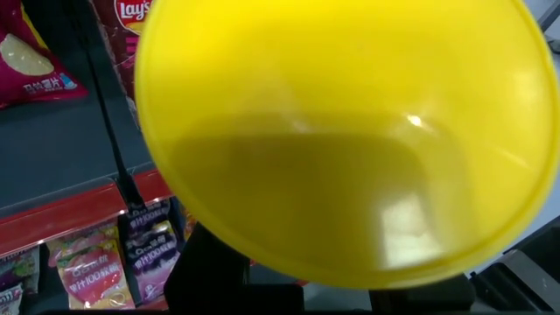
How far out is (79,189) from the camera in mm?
294

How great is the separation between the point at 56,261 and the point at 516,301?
874 millimetres

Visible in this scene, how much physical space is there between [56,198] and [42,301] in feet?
1.609

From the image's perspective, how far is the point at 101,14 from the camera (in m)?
0.233

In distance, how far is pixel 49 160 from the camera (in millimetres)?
314

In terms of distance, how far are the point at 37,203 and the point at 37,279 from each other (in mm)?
490

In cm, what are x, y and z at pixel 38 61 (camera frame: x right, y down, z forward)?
(-30.0, -12.7, 34.9)

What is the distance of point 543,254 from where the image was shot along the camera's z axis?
1.481 ft

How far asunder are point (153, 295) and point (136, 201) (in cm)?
38.6

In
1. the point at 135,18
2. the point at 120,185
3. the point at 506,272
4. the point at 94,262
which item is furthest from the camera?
the point at 94,262

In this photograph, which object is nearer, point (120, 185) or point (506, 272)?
point (120, 185)

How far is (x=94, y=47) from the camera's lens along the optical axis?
470 mm

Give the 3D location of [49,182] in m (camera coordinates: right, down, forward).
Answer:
(-0.243, 0.020, 0.296)

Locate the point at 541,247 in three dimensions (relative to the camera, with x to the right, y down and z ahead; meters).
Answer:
(0.425, 0.136, 0.458)

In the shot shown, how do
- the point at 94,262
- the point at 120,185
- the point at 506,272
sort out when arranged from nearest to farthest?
1. the point at 120,185
2. the point at 506,272
3. the point at 94,262

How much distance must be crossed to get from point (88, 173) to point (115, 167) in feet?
0.087

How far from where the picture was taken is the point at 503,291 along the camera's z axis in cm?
43.2

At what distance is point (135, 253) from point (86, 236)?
119mm

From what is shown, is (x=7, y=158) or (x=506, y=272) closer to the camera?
(x=7, y=158)

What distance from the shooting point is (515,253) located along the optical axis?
0.456 meters

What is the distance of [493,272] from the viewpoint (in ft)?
1.464

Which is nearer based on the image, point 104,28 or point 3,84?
point 104,28

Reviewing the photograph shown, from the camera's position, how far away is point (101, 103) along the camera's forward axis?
0.386 m
